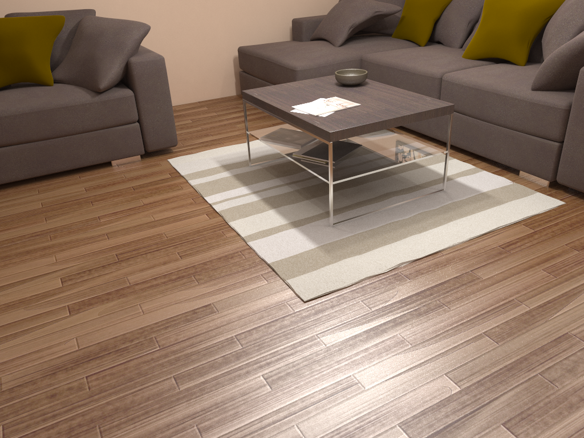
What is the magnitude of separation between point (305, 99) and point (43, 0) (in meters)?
2.83

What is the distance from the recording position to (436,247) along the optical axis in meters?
2.60

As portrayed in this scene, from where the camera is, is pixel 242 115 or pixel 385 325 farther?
pixel 242 115

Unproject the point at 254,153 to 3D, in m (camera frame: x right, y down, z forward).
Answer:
(-0.30, -0.51, 3.94)

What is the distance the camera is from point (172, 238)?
2816 mm

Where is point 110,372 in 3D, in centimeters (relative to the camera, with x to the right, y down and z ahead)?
(-69, 58, 192)

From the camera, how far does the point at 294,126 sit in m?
2.90

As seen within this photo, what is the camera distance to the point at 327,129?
2.62m

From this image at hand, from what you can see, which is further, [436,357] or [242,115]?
[242,115]

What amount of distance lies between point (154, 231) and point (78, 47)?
1.78 m

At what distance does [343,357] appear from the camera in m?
1.93

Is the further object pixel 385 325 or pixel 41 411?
pixel 385 325

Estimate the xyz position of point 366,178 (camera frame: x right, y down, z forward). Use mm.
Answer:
(503, -275, 3415)

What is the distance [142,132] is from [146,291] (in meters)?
1.83

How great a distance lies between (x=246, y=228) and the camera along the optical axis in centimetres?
287

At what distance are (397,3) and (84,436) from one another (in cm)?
482

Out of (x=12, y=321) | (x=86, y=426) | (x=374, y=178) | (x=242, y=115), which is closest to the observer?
(x=86, y=426)

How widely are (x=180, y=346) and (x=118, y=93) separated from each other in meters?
2.28

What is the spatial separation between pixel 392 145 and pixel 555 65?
104cm

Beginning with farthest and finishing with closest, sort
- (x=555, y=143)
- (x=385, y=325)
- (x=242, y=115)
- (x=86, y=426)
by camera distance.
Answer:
(x=242, y=115) > (x=555, y=143) > (x=385, y=325) > (x=86, y=426)

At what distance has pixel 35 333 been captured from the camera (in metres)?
2.15

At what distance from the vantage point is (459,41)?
448cm

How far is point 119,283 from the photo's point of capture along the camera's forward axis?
8.03ft
